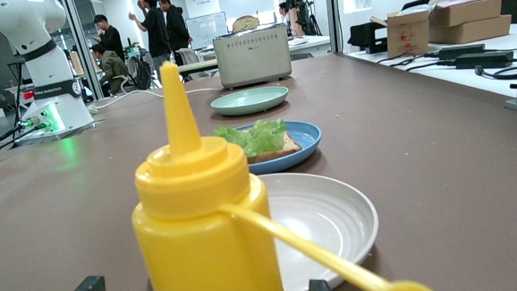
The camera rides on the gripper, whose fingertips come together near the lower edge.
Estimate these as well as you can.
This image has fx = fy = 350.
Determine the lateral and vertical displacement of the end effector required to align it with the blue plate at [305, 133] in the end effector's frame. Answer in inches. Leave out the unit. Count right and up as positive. +5, +2
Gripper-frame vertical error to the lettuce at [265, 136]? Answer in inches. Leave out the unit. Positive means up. +2
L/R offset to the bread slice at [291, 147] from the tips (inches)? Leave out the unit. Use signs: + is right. +4
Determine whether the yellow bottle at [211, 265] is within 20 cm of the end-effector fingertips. yes
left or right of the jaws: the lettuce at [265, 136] right
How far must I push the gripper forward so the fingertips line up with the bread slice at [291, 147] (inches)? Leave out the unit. 13
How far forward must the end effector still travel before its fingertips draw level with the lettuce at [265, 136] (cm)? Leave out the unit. 34
